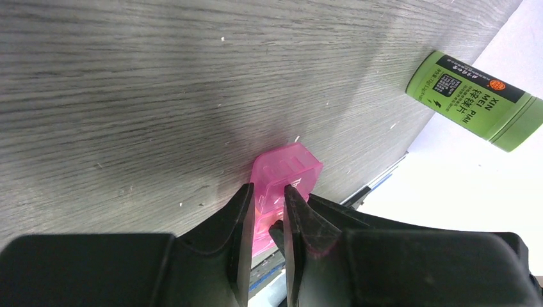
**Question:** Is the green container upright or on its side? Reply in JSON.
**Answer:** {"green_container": "on its side"}

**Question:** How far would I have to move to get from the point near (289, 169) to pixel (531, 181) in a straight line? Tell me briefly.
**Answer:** 0.627 m

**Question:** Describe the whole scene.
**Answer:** A black gripper reaches in from the bottom over a grey wood-grain surface, with a shiny pink object at its fingers. A green cylindrical container with a black label band lies near the upper right. Beyond the edge of the surface, the background is white.

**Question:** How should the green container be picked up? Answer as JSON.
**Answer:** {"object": "green container", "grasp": "across its rounded body", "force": "gentle", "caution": "it may roll"}

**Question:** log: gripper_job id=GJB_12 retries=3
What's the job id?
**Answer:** GJB_12

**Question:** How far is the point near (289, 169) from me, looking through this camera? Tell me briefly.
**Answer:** About 0.142 m from the camera.

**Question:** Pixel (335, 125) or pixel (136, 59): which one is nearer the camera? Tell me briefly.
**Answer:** Pixel (136, 59), it seems.

